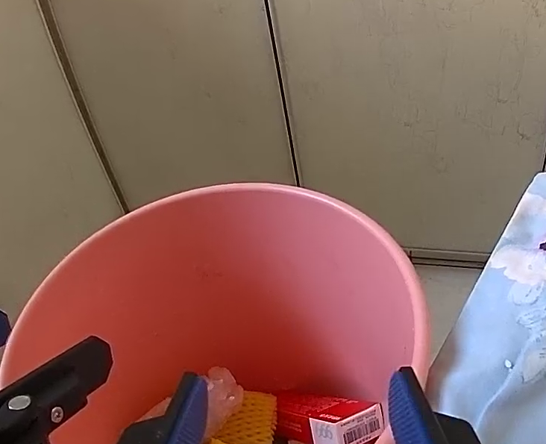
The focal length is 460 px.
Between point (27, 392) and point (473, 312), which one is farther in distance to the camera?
point (473, 312)

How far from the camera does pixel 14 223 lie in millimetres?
640

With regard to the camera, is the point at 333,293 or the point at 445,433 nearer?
the point at 445,433

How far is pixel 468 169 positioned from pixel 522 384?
0.552 metres

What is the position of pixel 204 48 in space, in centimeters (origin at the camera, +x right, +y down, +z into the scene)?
(-10.3, -25.8, 64.3)

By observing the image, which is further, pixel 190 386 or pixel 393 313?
pixel 393 313

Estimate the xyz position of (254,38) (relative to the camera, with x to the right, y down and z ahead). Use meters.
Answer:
(-0.028, -0.259, 0.613)

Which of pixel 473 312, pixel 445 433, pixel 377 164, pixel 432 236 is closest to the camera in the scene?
pixel 445 433

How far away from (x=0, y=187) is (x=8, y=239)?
0.081 m

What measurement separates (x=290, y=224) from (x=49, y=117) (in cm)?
59.8

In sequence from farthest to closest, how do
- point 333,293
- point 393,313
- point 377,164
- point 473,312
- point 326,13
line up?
1. point 377,164
2. point 326,13
3. point 333,293
4. point 393,313
5. point 473,312

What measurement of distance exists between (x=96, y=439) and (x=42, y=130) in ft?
1.916

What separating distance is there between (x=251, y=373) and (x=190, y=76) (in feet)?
1.595

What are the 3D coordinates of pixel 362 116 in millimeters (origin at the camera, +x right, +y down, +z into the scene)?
(129, -156, 650)

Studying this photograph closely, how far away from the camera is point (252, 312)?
0.333 m

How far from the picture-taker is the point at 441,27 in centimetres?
52.8

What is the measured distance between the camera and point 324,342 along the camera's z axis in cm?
32.4

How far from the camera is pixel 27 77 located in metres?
0.639

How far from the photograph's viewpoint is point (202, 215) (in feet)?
0.977

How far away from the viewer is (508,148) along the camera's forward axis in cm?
60.7

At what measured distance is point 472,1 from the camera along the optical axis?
49.0 cm

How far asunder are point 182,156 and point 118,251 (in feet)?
1.728

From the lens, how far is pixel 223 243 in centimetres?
30.7
